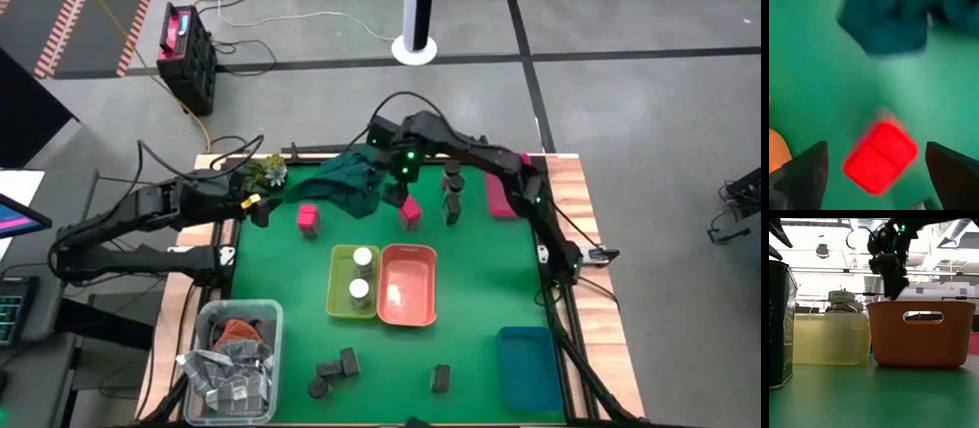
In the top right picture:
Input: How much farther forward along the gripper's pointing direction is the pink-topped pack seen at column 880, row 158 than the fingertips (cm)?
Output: 6.6
